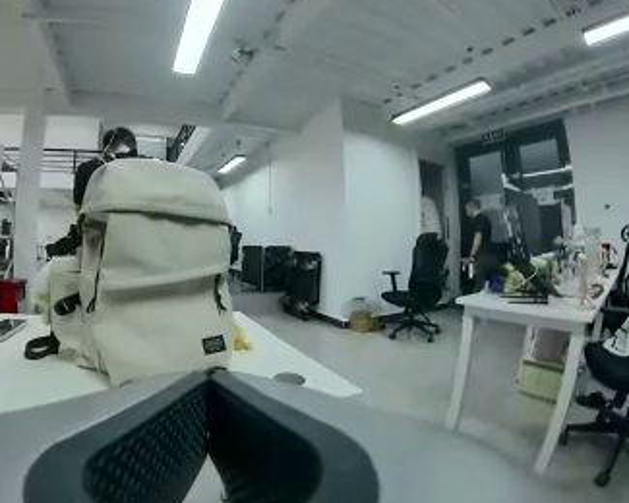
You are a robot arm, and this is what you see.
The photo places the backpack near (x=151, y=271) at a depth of 0.4m.
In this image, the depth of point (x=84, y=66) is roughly 2.0m.
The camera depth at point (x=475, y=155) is 4.7m.
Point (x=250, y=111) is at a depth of 3.6m.
